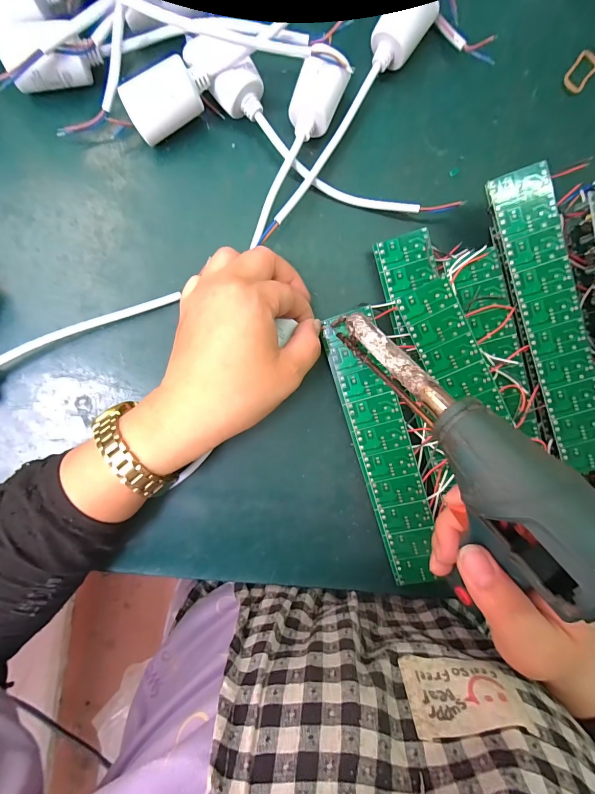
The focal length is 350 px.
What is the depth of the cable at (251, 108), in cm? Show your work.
Endpoints: (185, 37), (443, 211)
True size ≈ 20.6 cm
Size in pixels = √((443 - 185)² + (211 - 37)²) = 311 px
Distance from the camera = focal length × true size / size in pixels = 350 × 20.6 / 311 = 23.2 cm
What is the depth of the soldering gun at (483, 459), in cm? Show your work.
Endpoints: (331, 326), (594, 563)
True size ≈ 16.8 cm
Size in pixels = √((594 - 331)² + (563 - 326)²) = 354 px
Distance from the camera = focal length × true size / size in pixels = 350 × 16.8 / 354 = 16.6 cm
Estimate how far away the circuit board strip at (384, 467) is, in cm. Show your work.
Endpoints: (333, 317), (416, 585)
True size ≈ 20.0 cm
Size in pixels = √((416 - 333)² + (585 - 317)²) = 281 px
Distance from the camera = focal length × true size / size in pixels = 350 × 20.0 / 281 = 24.9 cm
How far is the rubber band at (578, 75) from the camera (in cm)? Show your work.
Endpoints: (594, 53), (566, 91)
True size ≈ 3.7 cm
Size in pixels = √((594 - 566)² + (91 - 53)²) = 47 px
Distance from the camera = focal length × true size / size in pixels = 350 × 3.7 / 47 = 27.6 cm
